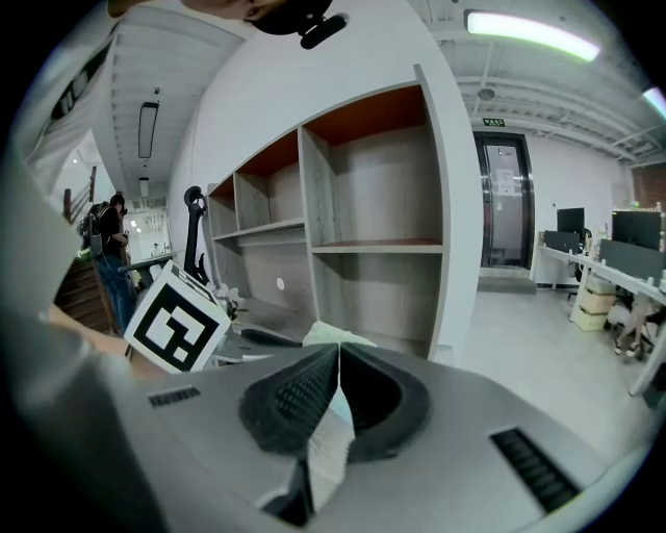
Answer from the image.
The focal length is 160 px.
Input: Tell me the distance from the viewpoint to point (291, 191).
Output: roughly 47.3 cm
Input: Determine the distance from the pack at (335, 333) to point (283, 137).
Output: roughly 41.6 cm
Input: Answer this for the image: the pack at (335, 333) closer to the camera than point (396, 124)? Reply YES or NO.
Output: YES
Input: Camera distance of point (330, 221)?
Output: roughly 37.8 cm
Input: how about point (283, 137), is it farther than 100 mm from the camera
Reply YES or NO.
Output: YES
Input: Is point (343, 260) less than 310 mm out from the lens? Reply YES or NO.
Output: NO
